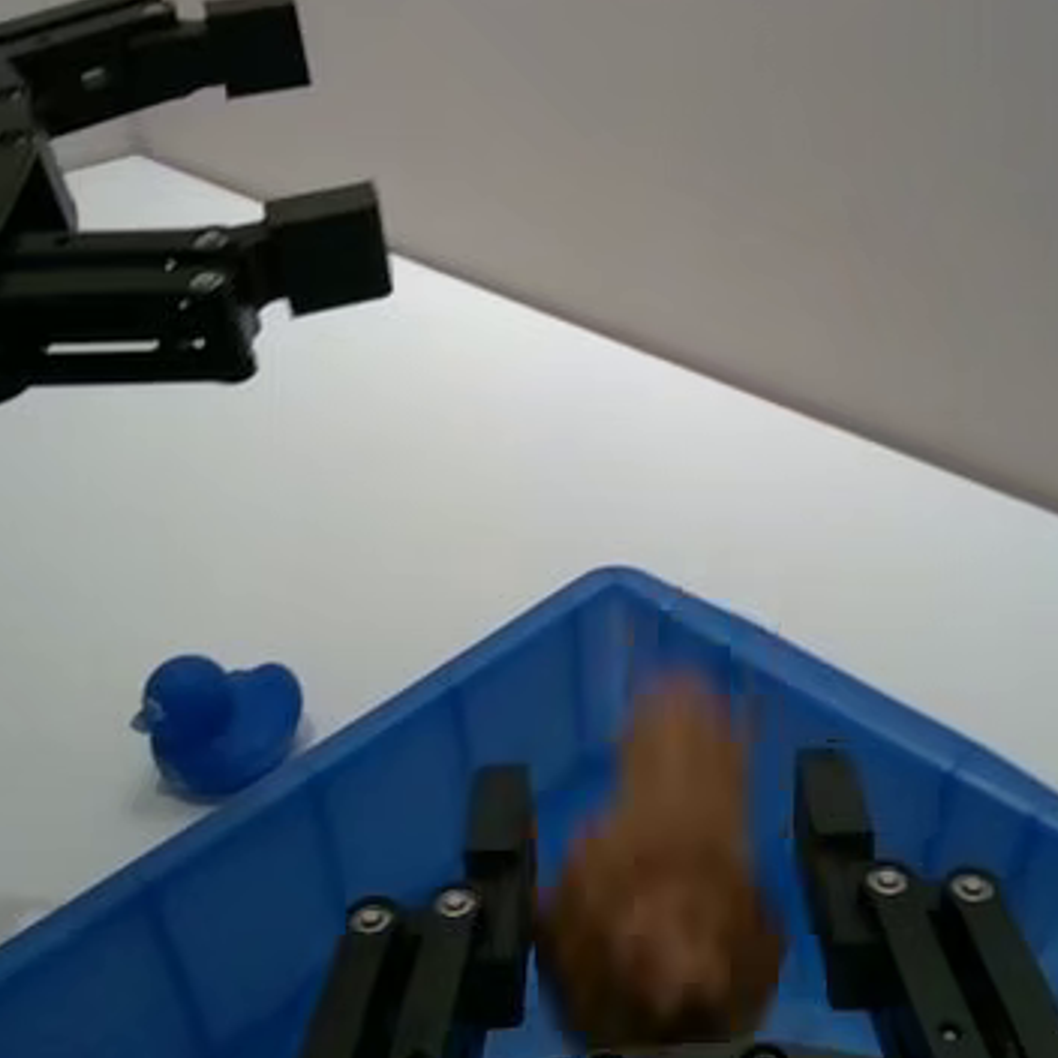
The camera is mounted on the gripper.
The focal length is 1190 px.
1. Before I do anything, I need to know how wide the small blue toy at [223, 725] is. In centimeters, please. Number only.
4.9
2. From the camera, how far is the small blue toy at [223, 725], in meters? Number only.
0.375
